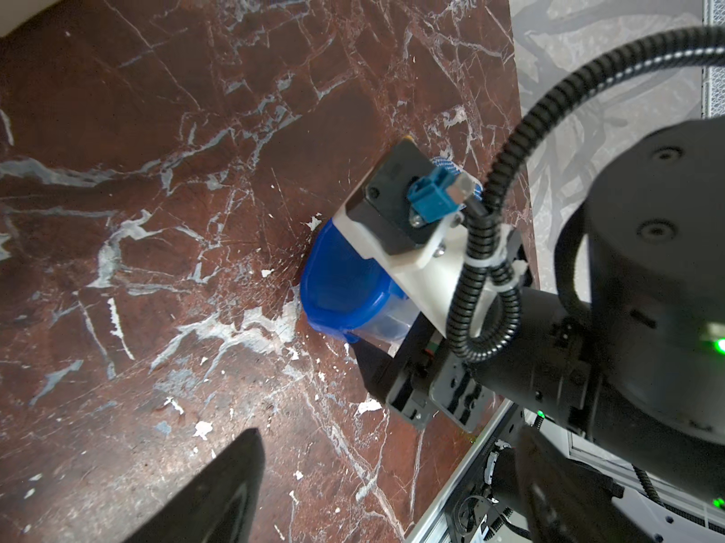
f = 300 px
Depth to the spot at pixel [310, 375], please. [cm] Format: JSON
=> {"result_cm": 23.7}
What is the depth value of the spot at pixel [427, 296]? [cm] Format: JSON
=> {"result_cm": 13.2}
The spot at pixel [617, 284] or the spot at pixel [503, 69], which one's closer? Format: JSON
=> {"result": "spot at pixel [617, 284]"}
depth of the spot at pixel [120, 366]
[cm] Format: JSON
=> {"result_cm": 16.8}
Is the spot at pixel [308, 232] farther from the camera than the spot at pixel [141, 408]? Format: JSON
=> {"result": true}
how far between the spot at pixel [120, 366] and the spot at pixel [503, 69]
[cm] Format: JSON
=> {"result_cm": 52.0}
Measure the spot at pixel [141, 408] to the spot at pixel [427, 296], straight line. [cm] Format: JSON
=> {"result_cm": 16.3}
